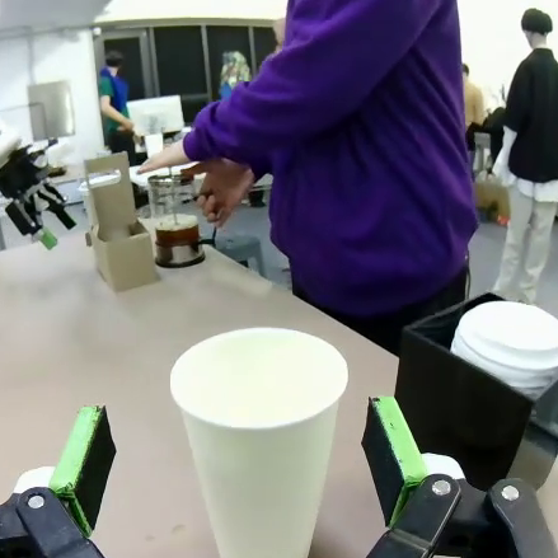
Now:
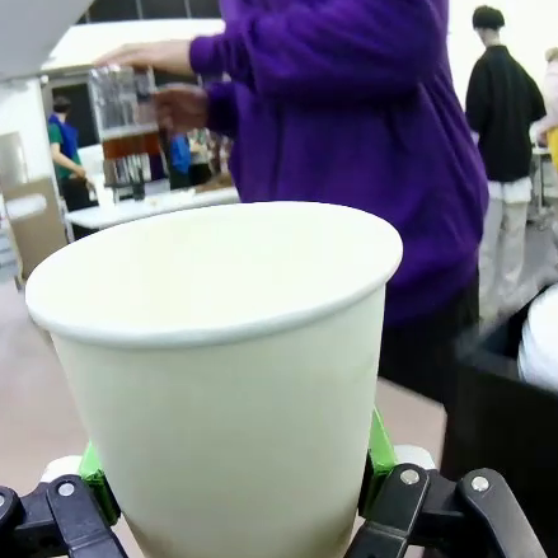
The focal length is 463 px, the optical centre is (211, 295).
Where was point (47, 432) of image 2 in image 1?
[123, 364]
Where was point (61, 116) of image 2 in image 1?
[113, 70]
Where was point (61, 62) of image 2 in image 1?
[115, 16]
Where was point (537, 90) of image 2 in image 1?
out of view
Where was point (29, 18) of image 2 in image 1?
out of view
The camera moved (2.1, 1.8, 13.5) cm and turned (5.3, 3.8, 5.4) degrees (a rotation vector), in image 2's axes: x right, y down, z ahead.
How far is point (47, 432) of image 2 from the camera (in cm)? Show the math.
In image 1: (123, 364)
Lens distortion: too large to triangulate
Estimated depth ≈ 40.8 cm
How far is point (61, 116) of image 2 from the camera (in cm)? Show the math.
In image 1: (113, 70)
Lens distortion: too large to triangulate
Estimated depth ≈ 416.8 cm
